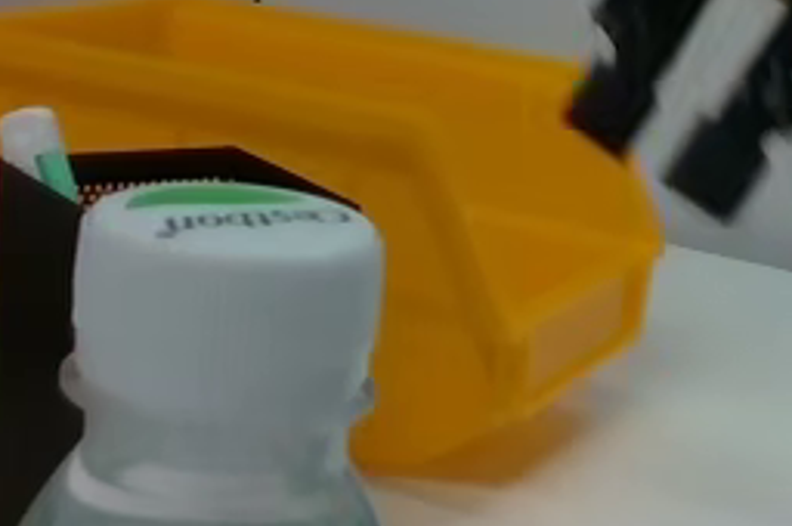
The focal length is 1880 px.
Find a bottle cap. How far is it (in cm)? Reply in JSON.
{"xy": [224, 301], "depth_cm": 18.5}
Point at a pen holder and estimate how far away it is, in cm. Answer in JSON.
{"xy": [32, 422], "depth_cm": 47.6}
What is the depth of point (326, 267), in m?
0.19
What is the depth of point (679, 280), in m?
0.85
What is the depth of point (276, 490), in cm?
19.4
